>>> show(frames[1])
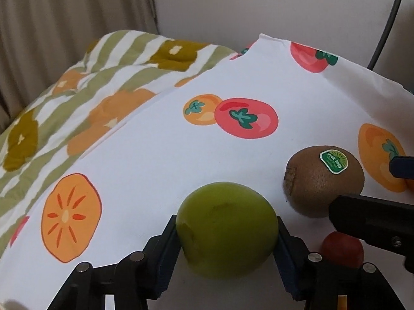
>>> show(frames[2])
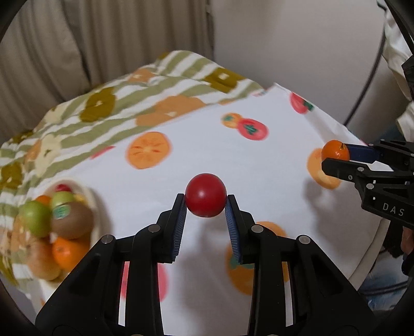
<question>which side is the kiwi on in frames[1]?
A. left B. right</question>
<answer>B. right</answer>
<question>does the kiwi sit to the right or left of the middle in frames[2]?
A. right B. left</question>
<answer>B. left</answer>
